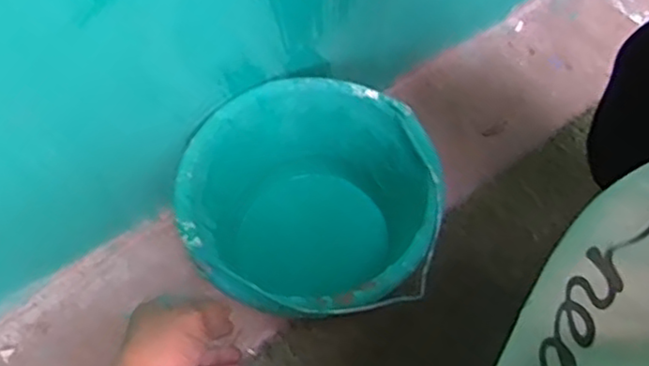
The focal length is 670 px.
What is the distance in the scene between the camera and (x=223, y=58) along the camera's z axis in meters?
0.631

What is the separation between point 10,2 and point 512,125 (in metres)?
0.600

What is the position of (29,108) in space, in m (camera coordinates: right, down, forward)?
(-0.236, -0.060, 0.536)

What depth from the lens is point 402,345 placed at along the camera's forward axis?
71.0cm

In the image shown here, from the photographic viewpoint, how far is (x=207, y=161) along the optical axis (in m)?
0.659

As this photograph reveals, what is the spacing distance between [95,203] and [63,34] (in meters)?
0.233

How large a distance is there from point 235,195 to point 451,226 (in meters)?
0.246

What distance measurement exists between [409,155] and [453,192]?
0.534 feet

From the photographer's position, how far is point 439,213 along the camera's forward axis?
60.0 cm

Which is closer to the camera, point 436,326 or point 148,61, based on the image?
point 148,61

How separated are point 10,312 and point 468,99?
600 mm

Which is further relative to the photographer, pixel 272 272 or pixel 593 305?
pixel 272 272

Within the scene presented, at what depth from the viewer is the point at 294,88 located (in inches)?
27.36

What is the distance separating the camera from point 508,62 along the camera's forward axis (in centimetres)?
91.0

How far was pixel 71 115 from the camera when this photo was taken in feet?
1.868

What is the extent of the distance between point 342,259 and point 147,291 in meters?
0.219

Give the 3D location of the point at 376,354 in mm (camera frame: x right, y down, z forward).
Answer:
(55, 180, 706)

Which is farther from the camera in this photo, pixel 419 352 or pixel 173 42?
pixel 419 352

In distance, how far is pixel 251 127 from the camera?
70.0 centimetres

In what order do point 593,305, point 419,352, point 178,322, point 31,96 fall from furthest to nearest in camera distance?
point 419,352
point 31,96
point 178,322
point 593,305

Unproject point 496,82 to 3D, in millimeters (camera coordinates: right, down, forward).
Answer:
(229, -134, 891)

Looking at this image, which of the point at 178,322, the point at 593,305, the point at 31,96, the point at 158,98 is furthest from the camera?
the point at 158,98

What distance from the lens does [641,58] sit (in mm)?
555
